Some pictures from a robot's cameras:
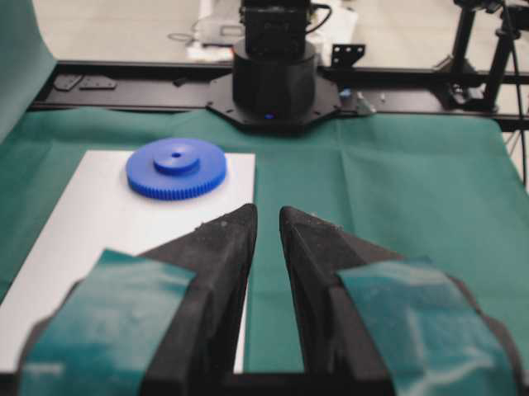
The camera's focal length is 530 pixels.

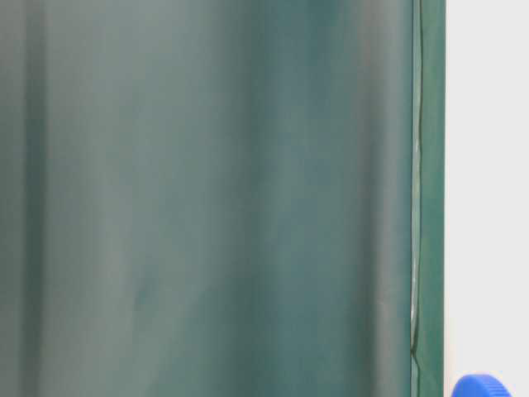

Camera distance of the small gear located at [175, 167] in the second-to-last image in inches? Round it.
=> 22
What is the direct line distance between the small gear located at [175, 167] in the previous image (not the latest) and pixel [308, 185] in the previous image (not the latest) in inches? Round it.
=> 6
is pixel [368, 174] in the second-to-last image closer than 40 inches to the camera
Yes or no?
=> Yes.
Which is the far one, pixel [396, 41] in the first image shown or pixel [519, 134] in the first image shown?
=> pixel [396, 41] in the first image shown
